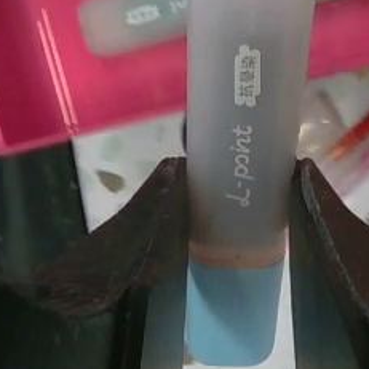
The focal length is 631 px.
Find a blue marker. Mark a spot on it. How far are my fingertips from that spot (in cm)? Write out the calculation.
Where the fingertips would meet: at (239, 170), depth: about 14.9 cm
Blue marker: at (241, 69), depth: about 11.6 cm
Ahead = object depth - fingertip depth = 11.6 - 14.9 = -3.3 cm
Right of the fingertips: about 0.1 cm
Down from the fingertips: about -2.2 cm
Distance = sqrt(ahead^2 + right^2 + down^2) = sqrt((-3.3)^2 + 0.1^2 + (-2.2)^2) = 4.0 cm
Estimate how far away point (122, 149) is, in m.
0.38
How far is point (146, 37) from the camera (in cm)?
22.6
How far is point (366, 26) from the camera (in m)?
0.21
